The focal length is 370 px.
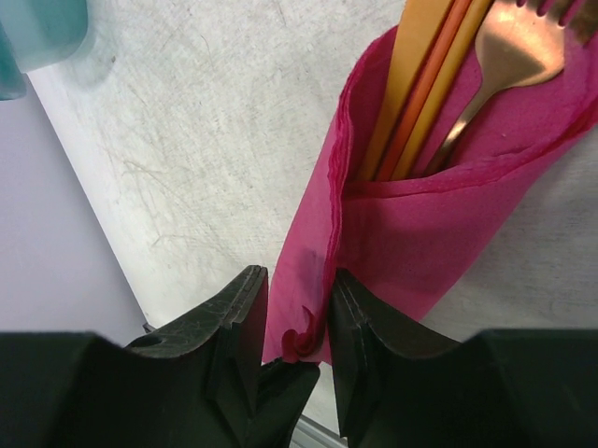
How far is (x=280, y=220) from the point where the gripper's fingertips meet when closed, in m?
0.08

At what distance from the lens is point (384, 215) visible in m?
0.12

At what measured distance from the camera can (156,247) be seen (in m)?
0.45

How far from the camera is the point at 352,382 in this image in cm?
8.7

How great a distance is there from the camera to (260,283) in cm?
12.3

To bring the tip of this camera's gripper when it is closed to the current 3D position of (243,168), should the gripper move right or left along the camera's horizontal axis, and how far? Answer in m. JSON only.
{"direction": "left", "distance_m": 0.031}

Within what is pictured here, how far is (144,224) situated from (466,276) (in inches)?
15.68

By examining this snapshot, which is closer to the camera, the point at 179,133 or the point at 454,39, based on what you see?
the point at 454,39

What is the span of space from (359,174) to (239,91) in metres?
0.10

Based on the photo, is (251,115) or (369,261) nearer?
(369,261)

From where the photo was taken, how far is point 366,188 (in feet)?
0.43

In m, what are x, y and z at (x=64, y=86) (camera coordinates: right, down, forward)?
(-0.302, -0.177, 0.471)

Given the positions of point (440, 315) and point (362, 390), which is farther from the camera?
point (440, 315)

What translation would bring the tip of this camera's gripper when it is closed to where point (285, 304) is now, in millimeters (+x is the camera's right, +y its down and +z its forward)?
(-2, 18, 17)

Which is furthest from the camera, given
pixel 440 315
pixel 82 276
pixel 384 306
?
pixel 82 276

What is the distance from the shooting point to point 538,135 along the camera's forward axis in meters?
0.10

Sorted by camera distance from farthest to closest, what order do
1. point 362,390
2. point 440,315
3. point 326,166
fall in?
point 440,315
point 326,166
point 362,390

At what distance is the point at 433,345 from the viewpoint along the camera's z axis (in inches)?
1.51

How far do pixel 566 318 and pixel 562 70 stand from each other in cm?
8.1

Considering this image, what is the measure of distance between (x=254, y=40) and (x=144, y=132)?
0.629ft

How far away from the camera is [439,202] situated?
0.11 metres

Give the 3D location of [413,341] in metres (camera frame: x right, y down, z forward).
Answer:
(0.023, 0.023, 0.071)

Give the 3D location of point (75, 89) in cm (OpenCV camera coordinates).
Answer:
(-26.8, -16.1, 43.9)

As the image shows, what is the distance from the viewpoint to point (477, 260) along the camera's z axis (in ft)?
0.46

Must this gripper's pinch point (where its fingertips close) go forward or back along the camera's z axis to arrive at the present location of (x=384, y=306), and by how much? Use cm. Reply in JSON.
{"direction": "back", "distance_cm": 5.3}

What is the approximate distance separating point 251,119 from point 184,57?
7.1cm

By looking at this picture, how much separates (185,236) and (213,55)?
19.6 cm
